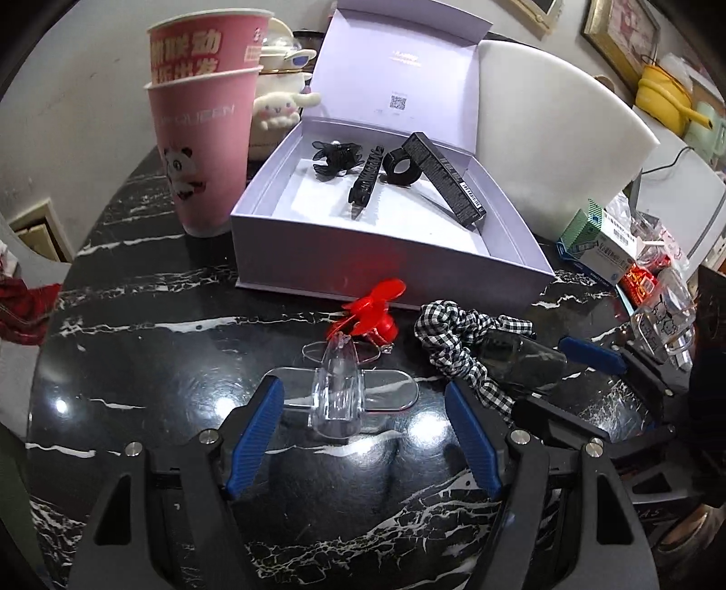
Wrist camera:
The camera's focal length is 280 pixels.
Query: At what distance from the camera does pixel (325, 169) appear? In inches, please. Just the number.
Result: 11
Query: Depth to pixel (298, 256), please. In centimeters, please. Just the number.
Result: 16
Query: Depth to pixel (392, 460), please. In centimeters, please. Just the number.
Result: 13
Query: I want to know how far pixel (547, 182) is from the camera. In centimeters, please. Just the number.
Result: 28
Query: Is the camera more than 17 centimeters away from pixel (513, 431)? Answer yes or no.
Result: no
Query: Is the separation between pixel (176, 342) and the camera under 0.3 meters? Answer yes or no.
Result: yes
